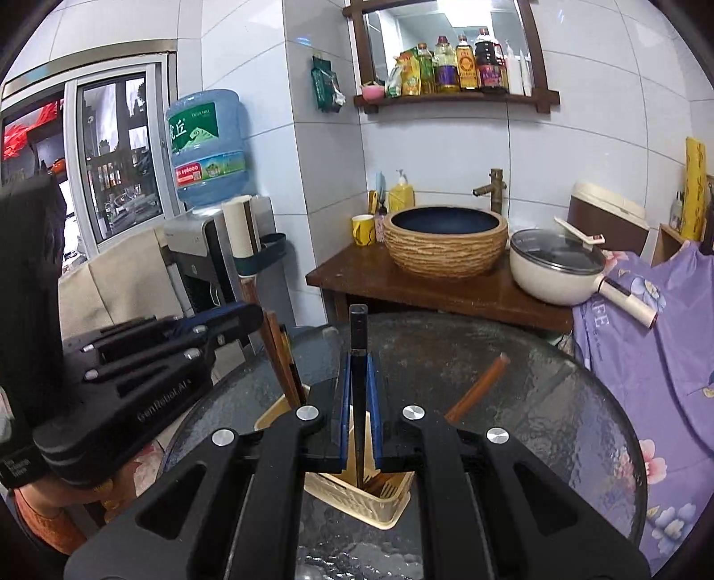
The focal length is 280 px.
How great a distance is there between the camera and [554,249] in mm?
563

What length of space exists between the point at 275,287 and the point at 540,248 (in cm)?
88.1

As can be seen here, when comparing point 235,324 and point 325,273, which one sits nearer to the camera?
point 235,324

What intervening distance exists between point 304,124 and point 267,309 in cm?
66.2

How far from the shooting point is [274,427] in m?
0.072

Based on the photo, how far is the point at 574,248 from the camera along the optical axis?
1.788 feet

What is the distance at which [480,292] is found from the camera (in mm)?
662

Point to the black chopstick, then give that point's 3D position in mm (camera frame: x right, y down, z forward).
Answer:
(358,330), at (1, 20, 128)

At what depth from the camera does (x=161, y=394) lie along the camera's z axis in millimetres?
71

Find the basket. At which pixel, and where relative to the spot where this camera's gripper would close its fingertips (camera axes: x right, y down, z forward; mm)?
(357, 499), offset (-1, 146, 56)

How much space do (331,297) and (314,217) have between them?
11.93 inches

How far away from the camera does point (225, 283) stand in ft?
2.609

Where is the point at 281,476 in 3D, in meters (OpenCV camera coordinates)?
(-0.018, 0.046, 0.053)

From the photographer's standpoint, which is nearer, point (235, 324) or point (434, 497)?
point (434, 497)

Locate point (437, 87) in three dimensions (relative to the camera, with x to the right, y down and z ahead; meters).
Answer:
(0.277, -0.687, 0.726)

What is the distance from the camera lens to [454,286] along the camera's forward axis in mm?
707

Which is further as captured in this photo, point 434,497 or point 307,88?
point 307,88

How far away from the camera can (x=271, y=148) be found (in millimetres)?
790

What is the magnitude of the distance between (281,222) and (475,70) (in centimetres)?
86.1
